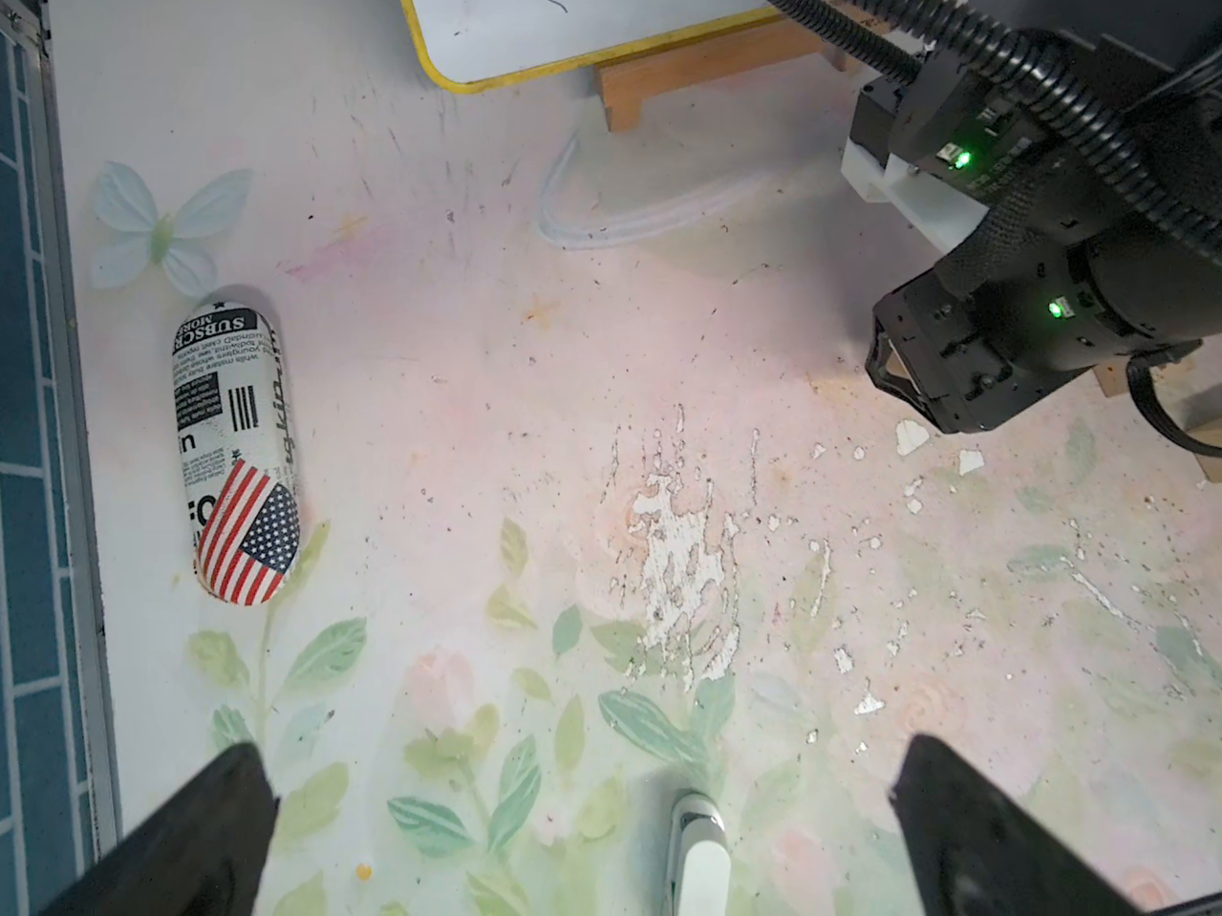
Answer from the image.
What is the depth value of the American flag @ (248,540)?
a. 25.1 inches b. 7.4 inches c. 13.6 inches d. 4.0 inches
c.
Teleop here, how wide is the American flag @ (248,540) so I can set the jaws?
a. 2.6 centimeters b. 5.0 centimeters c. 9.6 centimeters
b.
